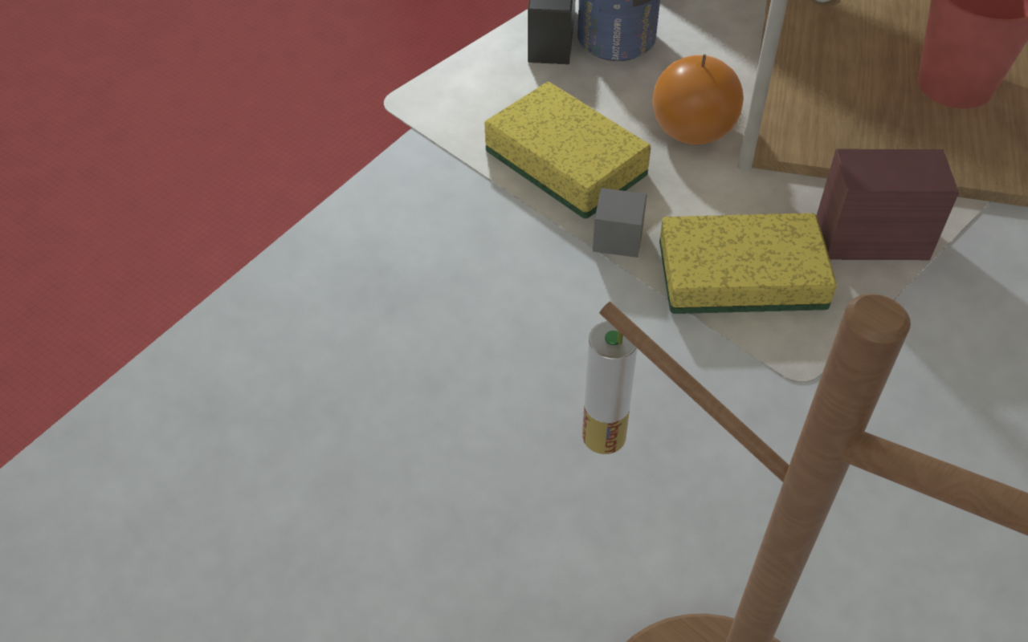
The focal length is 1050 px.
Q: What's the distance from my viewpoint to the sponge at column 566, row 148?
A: 79.8cm.
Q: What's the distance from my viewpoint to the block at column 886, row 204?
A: 71.8cm.
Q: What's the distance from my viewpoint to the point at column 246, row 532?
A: 63.0cm.
